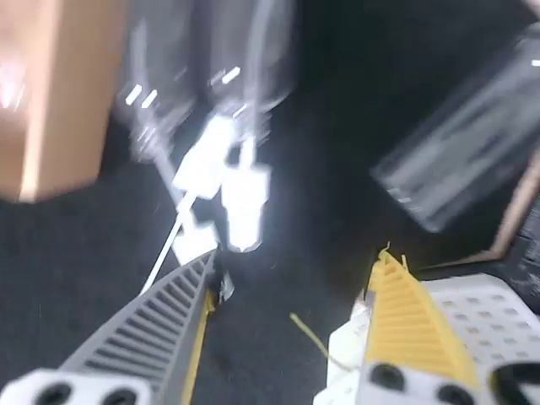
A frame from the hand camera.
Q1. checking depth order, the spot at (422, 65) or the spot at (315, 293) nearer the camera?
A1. In the depth comparison of the spot at (422, 65) and the spot at (315, 293), the closer one is the spot at (422, 65).

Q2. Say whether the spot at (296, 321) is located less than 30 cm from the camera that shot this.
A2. yes

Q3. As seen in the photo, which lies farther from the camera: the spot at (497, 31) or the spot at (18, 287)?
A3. Measured from the camera, the farther of the spot at (497, 31) and the spot at (18, 287) is the spot at (18, 287).

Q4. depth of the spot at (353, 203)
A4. In this image, the depth of the spot at (353, 203) is roughly 20.7 cm.

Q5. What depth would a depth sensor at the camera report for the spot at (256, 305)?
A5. In this image, the depth of the spot at (256, 305) is roughly 23.4 cm.

